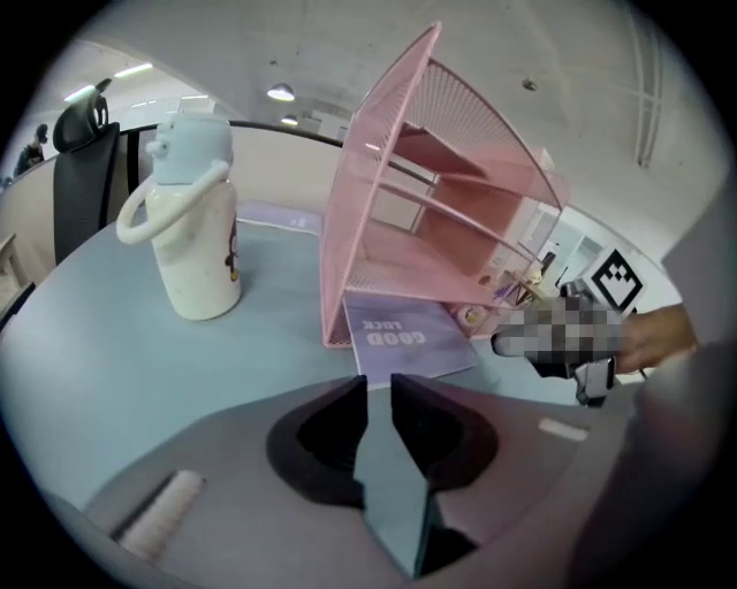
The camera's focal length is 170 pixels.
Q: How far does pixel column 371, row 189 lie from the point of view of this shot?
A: 9.3 cm
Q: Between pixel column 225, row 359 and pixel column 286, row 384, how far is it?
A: 6.2 cm
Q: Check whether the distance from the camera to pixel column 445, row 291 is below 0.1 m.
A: no
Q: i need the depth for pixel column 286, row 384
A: 13.1 cm
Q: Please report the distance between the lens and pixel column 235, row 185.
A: 40.9 cm
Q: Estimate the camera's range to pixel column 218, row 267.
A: 12.7 cm
